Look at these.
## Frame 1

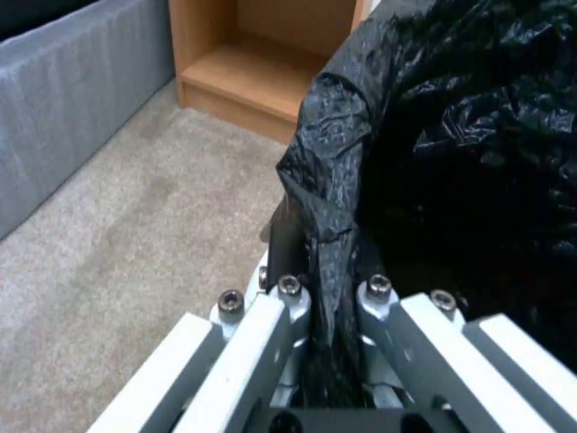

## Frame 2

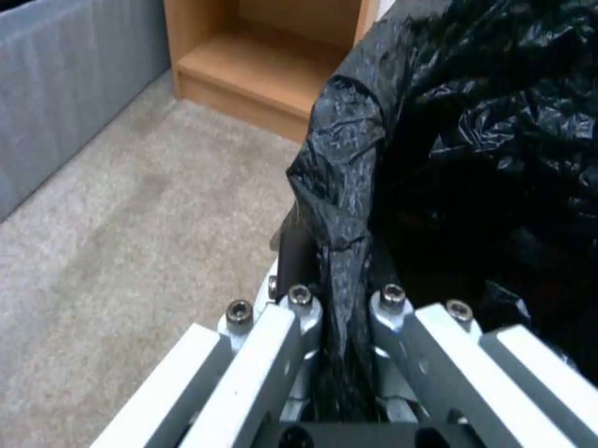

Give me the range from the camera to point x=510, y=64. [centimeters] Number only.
16.3

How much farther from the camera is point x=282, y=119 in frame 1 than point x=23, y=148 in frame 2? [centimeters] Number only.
21.2

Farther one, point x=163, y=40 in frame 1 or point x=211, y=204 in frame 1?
point x=163, y=40 in frame 1

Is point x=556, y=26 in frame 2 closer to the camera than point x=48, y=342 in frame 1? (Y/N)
Y

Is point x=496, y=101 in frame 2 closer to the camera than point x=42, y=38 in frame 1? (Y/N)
Y

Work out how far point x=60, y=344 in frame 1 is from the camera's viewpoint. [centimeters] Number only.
38.1

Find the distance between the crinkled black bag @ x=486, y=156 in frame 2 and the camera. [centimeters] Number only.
18.6

